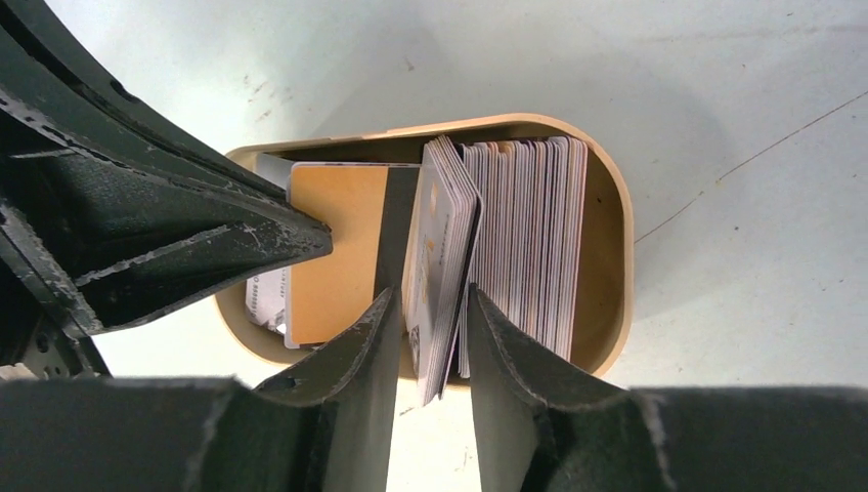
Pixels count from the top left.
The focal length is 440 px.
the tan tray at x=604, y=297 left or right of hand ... Right.
